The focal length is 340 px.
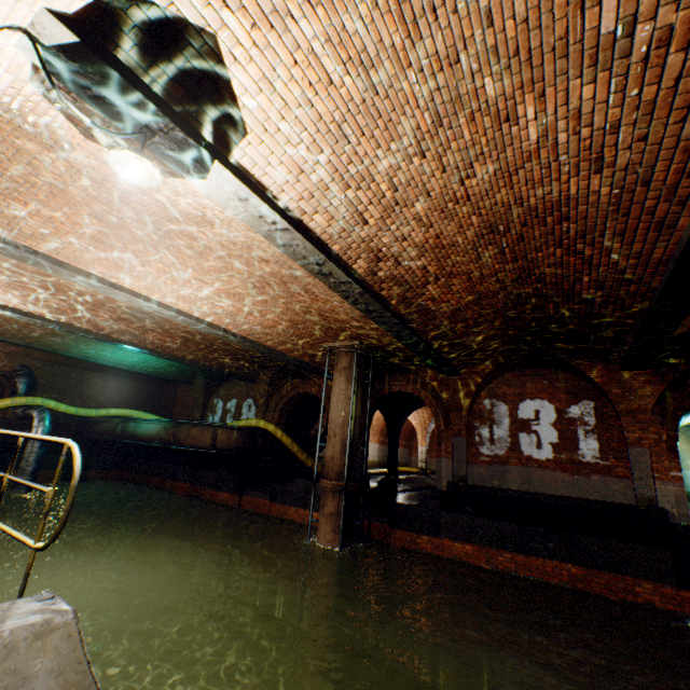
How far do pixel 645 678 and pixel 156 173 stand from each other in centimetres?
1250

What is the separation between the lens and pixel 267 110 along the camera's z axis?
3443 millimetres

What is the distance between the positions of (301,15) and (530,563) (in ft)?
37.2

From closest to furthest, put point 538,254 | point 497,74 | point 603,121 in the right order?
point 497,74 < point 603,121 < point 538,254

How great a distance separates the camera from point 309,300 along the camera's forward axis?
8086 mm

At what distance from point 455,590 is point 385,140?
1088cm

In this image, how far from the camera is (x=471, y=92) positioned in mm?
3264

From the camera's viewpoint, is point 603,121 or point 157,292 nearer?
point 603,121

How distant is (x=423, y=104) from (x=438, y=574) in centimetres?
1106

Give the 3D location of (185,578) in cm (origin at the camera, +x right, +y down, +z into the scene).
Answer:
(-662, 972, 1437)

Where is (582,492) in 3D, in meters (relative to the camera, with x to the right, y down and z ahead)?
(7.15, 4.43, 10.38)

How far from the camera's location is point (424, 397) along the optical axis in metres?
13.8

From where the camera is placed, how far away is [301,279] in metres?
6.88

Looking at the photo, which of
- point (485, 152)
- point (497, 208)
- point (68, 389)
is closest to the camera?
point (485, 152)

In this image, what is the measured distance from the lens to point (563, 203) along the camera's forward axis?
14.5 ft

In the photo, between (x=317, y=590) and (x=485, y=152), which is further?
(x=317, y=590)

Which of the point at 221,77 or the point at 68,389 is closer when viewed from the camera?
the point at 221,77

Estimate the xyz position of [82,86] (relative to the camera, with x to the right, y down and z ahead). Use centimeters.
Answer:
(-232, -228, 305)

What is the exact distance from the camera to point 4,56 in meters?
2.85

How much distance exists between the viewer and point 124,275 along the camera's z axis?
23.8ft

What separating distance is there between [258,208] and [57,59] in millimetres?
2109

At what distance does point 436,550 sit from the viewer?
32.7 ft

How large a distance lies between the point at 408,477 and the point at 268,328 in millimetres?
13988
